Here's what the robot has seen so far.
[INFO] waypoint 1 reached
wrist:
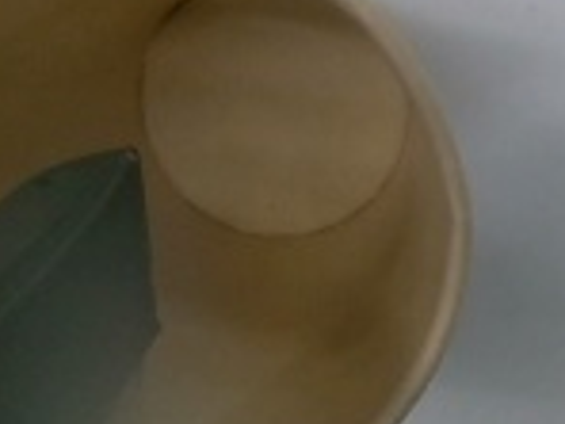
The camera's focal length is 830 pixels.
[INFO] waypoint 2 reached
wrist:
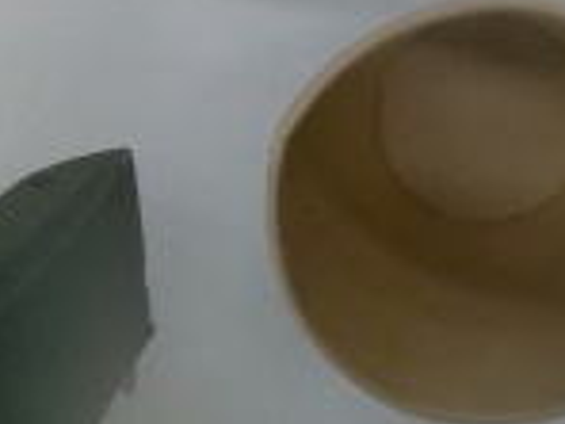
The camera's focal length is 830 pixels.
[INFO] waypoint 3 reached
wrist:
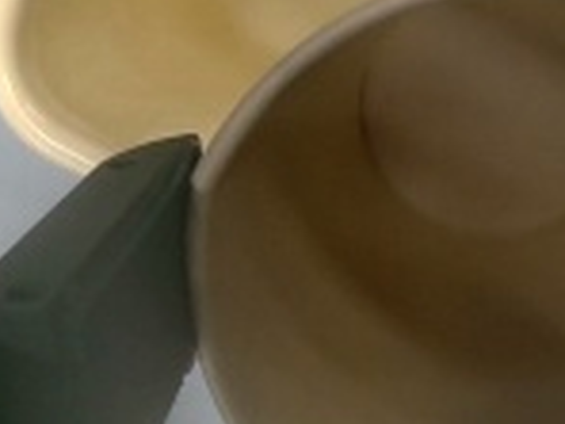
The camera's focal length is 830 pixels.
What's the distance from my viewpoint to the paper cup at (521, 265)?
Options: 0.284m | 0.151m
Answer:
0.151m
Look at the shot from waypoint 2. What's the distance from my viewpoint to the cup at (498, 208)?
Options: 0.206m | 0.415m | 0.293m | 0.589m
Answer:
0.206m
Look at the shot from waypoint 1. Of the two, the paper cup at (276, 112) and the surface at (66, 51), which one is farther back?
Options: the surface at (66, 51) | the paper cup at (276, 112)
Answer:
the paper cup at (276, 112)
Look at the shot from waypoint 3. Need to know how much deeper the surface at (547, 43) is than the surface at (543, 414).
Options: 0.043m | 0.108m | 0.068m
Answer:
0.043m
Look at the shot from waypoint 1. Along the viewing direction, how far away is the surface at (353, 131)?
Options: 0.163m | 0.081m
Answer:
0.163m
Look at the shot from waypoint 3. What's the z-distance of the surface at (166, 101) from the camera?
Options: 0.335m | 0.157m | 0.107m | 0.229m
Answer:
0.229m
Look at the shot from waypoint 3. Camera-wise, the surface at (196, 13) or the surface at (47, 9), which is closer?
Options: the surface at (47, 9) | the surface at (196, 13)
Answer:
the surface at (47, 9)
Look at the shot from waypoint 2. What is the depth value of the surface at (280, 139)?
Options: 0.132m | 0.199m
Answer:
0.132m
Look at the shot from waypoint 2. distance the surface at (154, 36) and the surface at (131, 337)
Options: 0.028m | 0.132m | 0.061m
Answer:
0.132m
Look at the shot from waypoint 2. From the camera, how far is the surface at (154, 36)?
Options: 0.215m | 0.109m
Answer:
0.215m
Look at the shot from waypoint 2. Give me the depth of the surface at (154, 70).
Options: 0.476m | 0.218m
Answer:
0.218m
